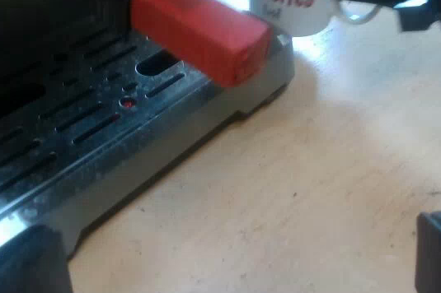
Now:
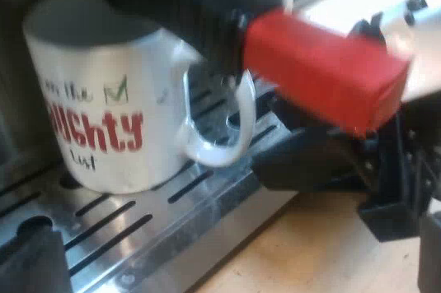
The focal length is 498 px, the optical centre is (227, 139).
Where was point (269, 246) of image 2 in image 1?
[173, 185]
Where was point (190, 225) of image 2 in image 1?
[95, 165]
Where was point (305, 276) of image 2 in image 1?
[203, 212]
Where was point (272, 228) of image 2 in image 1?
[177, 169]
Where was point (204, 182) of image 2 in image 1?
[111, 125]
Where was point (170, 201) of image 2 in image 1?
[75, 142]
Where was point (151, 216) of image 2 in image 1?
[56, 155]
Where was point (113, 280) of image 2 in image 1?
[16, 213]
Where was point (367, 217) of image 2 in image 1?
moved
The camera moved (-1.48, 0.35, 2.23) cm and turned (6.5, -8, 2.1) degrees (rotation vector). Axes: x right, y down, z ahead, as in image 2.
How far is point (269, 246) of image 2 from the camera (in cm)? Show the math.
Same point in image 1: (173, 185)
Lens distortion: small
Without the rotation = (173, 185) rotated by (-6.5, 8, -2.1) degrees = (245, 243)
Disparity in x = 245 - 269 = -24 px
Pixels from centre = 245 - 227 = 18 px
Depth = (focal length × move right - pixels from centre × move ahead) / disparity = (498 × (-1.48) - 18 × 2.23) / (-24) = (-737.04 - 40.14) / (-24) = -777.18 / (-24) = 32.4 cm
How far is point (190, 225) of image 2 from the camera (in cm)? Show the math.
Same point in image 1: (95, 165)
Lens distortion: small
Without the rotation = (95, 165) rotated by (-6.5, 8, -2.1) degrees = (168, 224)
Disparity in x = 168 - 190 = -22 px
Pixels from centre = 168 - 227 = -59 px
Depth = (focal length × move right - pixels from centre × move ahead) / disparity = (498 × (-1.48) - (-59) × 2.23) / (-22) = (-737.04 - (-131.57)) / (-22) = -605.47 / (-22) = 27.5 cm
